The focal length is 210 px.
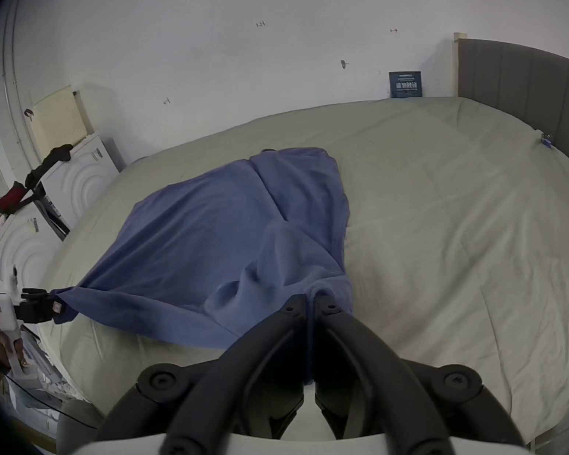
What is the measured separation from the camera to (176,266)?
0.982ft

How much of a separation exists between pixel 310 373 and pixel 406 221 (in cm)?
25.5

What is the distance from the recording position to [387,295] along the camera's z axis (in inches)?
8.24

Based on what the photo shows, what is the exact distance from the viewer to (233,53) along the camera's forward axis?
0.737 meters

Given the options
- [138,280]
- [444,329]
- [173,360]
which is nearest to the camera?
[444,329]

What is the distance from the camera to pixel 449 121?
421 millimetres

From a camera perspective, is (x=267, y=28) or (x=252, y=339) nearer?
(x=252, y=339)

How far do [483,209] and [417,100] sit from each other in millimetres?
689

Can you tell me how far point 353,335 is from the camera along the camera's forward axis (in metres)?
0.069

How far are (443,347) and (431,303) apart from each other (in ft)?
0.174

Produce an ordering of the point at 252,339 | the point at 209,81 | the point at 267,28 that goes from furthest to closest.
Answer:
the point at 209,81
the point at 267,28
the point at 252,339

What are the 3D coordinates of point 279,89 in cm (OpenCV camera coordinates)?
(-3.9, -65.6, 85.4)

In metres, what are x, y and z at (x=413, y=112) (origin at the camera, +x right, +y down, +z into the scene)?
(0.422, -0.380, 0.530)

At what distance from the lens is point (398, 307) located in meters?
0.196

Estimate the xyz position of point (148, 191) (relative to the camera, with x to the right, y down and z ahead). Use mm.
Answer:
(-479, -114, 628)

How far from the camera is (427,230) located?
244mm

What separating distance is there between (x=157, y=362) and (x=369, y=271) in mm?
308

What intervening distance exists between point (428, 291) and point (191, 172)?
2.182ft

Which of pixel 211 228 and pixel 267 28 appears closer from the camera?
pixel 211 228

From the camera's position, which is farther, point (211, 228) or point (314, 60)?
point (314, 60)

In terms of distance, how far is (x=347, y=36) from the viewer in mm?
627

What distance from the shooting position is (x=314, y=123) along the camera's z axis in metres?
0.644

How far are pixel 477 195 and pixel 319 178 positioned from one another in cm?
28.2
